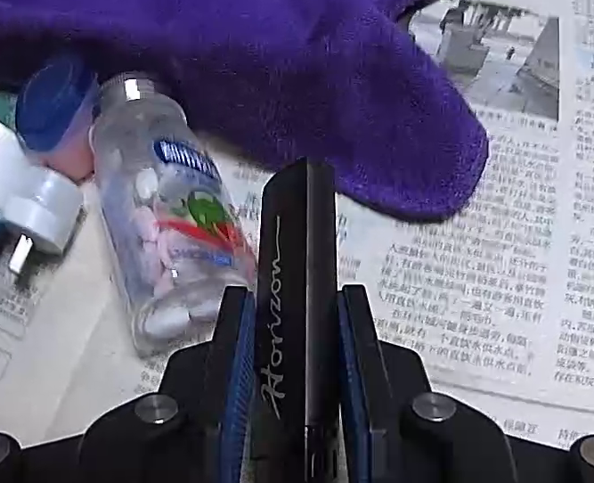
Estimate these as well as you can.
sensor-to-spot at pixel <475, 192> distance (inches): 6.5
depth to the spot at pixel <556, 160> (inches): 6.6
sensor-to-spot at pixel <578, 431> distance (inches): 5.1
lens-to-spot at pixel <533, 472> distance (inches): 2.8
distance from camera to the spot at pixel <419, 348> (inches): 5.8
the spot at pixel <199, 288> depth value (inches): 5.3
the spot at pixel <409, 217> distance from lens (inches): 6.5
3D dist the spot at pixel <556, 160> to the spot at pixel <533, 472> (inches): 4.9
